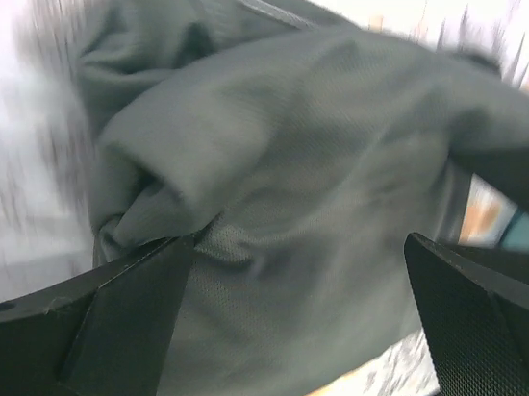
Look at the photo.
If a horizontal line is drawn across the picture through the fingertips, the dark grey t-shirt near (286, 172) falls above it.
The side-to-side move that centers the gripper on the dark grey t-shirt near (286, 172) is 0.004 meters to the left.
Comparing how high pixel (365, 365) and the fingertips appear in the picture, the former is lower.
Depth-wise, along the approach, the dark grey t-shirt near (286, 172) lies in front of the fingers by 0.025 meters.
